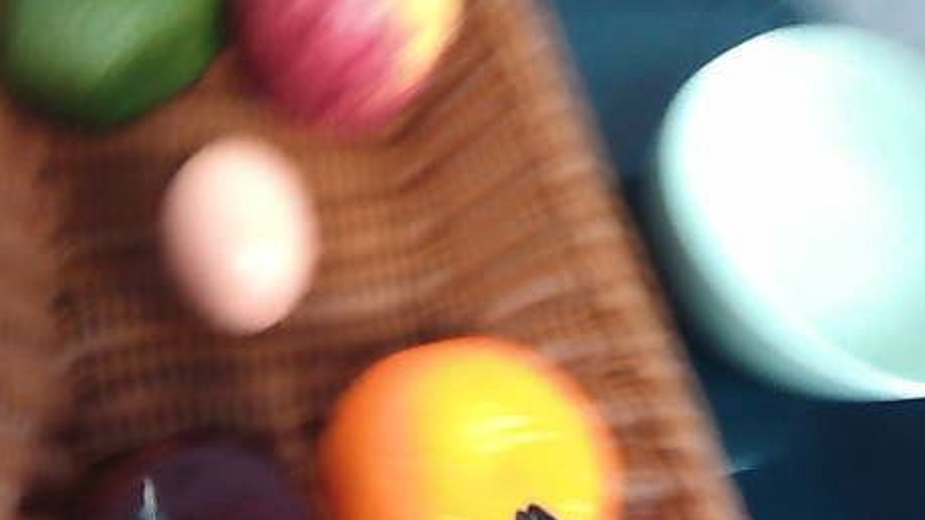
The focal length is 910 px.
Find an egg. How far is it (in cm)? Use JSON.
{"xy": [238, 222], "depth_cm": 26.5}
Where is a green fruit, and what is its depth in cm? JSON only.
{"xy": [105, 27], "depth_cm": 26.7}
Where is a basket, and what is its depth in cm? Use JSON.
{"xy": [472, 218], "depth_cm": 31.2}
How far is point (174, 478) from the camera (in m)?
0.215
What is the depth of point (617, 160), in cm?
37.2
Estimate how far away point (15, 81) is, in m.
0.273
